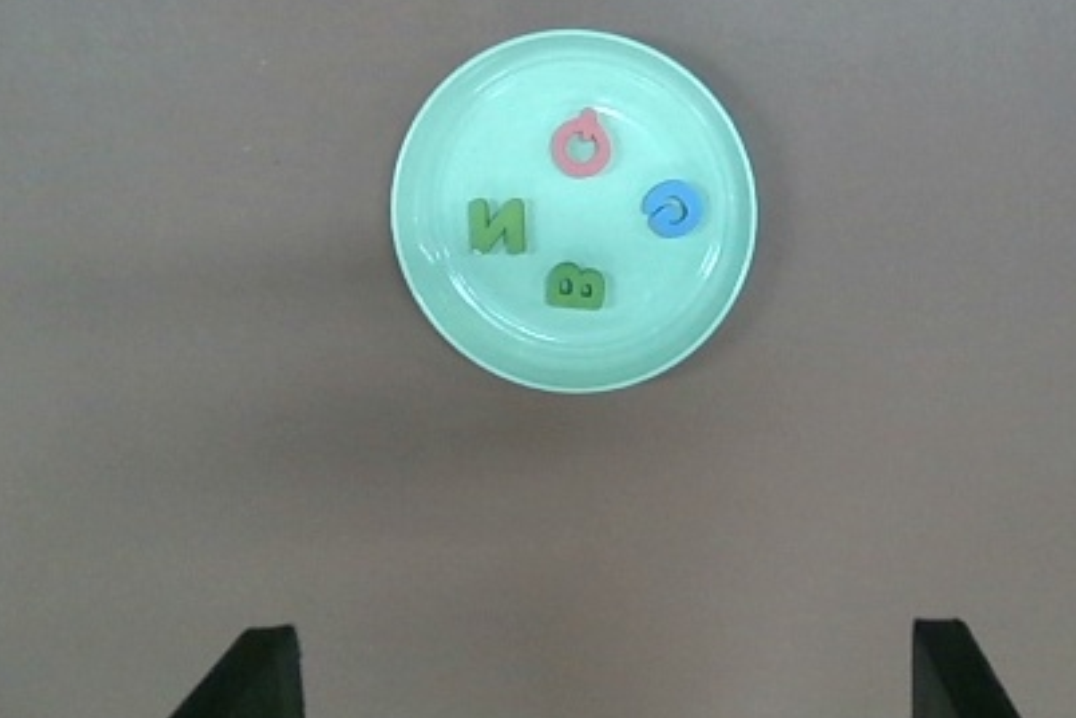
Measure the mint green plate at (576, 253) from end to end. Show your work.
Physical size ≈ 19.7 cm
Edges: (445, 81), (703, 339)
Apparent size = √((703 - 445)² + (339 - 81)²) = 365 px
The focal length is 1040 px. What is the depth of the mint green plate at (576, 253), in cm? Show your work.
Depth = focal length · physical size / apparent size = 1040 · 19.7 / 365 = 56.1 cm
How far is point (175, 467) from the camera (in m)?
0.62
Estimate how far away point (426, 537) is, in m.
0.62
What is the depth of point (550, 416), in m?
0.61
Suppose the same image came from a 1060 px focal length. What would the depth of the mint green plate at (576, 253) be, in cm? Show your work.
Depth = focal length · physical size / apparent size = 1060 · 19.7 / 365 = 57.2 cm
